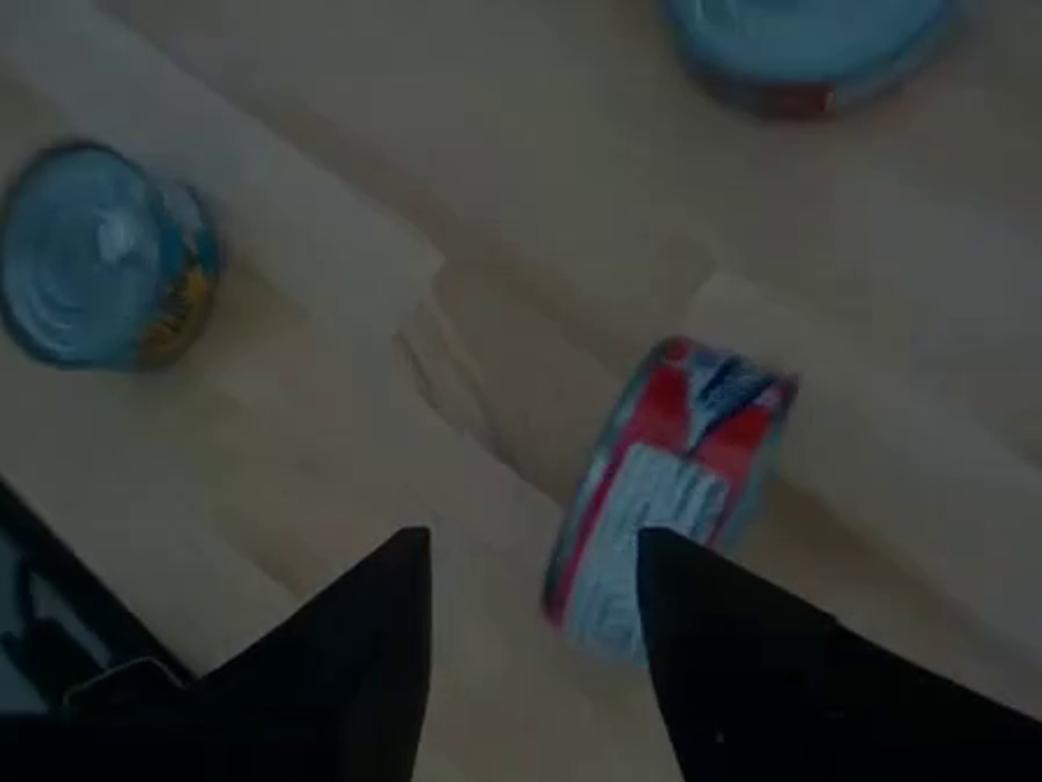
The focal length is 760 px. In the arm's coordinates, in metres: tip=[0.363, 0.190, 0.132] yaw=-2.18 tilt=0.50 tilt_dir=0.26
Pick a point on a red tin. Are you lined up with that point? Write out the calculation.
Red tin: pixel (662, 497)
Spot straight below the gripper: (621, 496)
Gap right in the image ≈ 0.008 m
Gap up in the image ≈ 0.001 m
Image right, in the arm's axes = (cos(yaw), sin(yaw)) = (cos(-2.18), sin(-2.18)) = (-0.572, -0.820)
Image up, in the arm's axes = (-sin(yaw), cos(yaw)) = (0.820, -0.572)
Move = gap right * image right + gap up * image up = 0.008 * (-0.572, -0.820) + 0.001 * (0.820, -0.572) = (-0.004, -0.007) m
Target = tip + move = (0.363, 0.190) + (-0.004, -0.007) = (0.359, 0.183) m
Distance to move = sqrt((-0.004)^2 + (-0.007)^2) = 0.008 m
Lined up (within 0.02 m)? 0.008 < 0.02, so yes
